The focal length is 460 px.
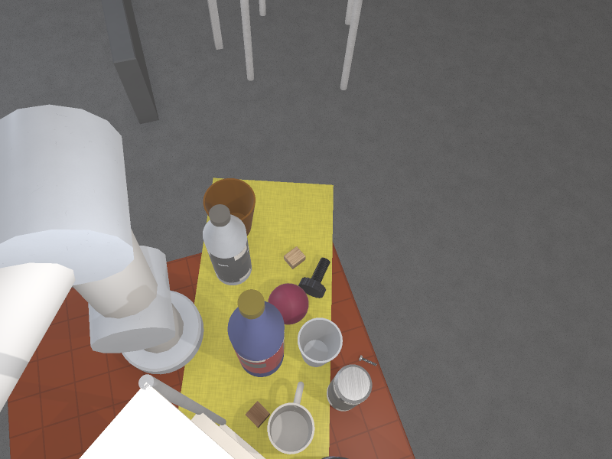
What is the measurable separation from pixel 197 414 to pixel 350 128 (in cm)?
143.6

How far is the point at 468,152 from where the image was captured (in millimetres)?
1765

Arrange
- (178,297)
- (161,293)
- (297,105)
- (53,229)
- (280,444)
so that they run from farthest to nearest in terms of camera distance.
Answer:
(297,105) > (178,297) > (280,444) > (161,293) > (53,229)

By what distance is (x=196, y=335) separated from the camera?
75.8 cm

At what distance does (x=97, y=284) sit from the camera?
45.3cm

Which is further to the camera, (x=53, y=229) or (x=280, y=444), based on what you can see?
(x=280, y=444)

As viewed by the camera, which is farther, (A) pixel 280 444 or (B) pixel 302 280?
(B) pixel 302 280

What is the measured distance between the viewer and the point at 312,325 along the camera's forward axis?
2.397 ft

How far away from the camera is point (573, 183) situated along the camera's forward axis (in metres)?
1.724

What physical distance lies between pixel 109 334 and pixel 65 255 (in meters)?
0.229

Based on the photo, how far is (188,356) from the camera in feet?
2.450

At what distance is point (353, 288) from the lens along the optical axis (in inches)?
59.22

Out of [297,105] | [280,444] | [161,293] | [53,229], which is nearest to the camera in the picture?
[53,229]

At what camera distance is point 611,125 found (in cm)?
185.8

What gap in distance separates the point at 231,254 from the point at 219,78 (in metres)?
1.349

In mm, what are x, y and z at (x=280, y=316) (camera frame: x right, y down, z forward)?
(-34, 117, 618)

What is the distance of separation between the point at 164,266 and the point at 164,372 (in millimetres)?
224

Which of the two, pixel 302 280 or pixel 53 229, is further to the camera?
pixel 302 280

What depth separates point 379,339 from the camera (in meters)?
1.435

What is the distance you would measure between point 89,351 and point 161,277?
0.277 meters

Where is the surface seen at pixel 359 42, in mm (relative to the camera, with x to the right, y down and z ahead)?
(234, -810, 1994)

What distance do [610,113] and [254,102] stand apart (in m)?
1.451

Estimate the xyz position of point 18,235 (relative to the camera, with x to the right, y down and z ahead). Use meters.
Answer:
(-0.195, 0.004, 0.312)
